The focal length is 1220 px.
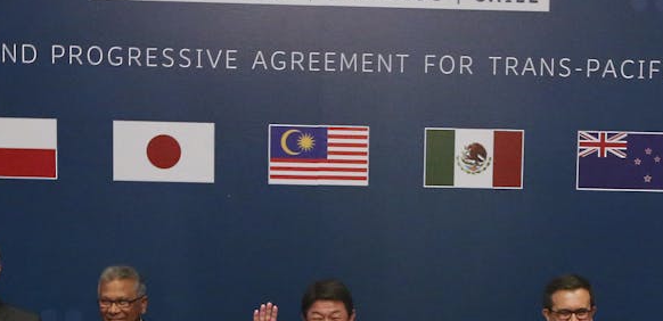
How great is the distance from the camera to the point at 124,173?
6.29m

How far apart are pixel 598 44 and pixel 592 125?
42cm

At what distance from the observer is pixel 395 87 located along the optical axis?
627 centimetres

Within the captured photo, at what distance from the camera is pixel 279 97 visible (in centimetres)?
629

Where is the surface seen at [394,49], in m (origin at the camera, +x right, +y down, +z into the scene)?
(0.33, -0.57, 6.26)

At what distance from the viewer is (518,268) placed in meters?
6.30

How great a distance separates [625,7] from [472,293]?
1.68 metres

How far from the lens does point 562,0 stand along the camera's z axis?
624 centimetres

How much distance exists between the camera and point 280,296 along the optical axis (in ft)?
20.8

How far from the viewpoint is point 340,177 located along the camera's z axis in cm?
630

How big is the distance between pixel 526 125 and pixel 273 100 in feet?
4.29

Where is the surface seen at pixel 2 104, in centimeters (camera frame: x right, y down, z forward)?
(-166, -28, 627)

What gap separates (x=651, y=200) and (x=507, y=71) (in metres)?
1.02

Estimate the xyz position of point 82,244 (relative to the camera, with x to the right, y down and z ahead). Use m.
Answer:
(-1.27, 0.43, 6.31)

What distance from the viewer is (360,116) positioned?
248 inches

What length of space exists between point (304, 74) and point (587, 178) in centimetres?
156

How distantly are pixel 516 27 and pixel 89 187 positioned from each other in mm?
2332

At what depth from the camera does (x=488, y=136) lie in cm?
626
